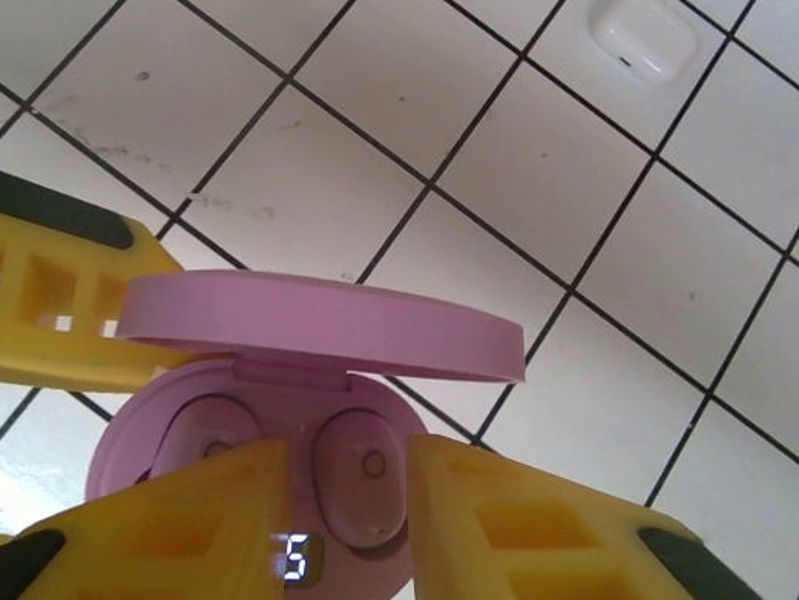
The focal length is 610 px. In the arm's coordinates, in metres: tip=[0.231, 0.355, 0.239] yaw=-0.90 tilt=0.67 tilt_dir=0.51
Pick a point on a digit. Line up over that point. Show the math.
Digit: at (293, 557)
Spot straight below the gripper: (343, 463)
Gap right in the picture ≈ -0.008 m
Gap up in the picture ≈ -0.014 m
Picture right, in the arm's axes = (cos(yaw), sin(yaw)) = (cos(-0.90), sin(-0.90)) = (0.622, -0.783)
Picture up, in the arm's axes = (-sin(yaw), cos(yaw)) = (0.783, 0.622)
Move = gap right × picture right + gap up × picture up = -0.008 × (0.622, -0.783) + (-0.014) × (0.783, 0.622) = (-0.016, -0.002) m
New position = tip + move = (0.231, 0.355) + (-0.016, -0.002) = (0.215, 0.353) m
Length of the move = √((-0.016)² + (-0.002)²) = 0.016 m
Already lined up (within 0.02 m)? 0.016 < 0.02, so yes
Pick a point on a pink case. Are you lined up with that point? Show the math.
Pink case: at (135, 461)
Spot straight below the gripper: (343, 463)
Gap right in the picture ≈ -0.033 m
Gap up in the picture ≈ 0.002 m
Picture right, in the arm's axes = (cos(yaw), sin(yaw)) = (cos(-0.90), sin(-0.90)) = (0.622, -0.783)
Picture up, in the arm's axes = (-sin(yaw), cos(yaw)) = (0.783, 0.622)
Move = gap right × picture right + gap up × picture up = -0.033 × (0.622, -0.783) + 0.002 × (0.783, 0.622) = (-0.019, 0.027) m
New position = tip + move = (0.231, 0.355) + (-0.019, 0.027) = (0.212, 0.382) m
Length of the move = √((-0.019)² + 0.027²) = 0.033 m
Lined up (within 0.02 m)? 0.033 ≥ 0.02, so no
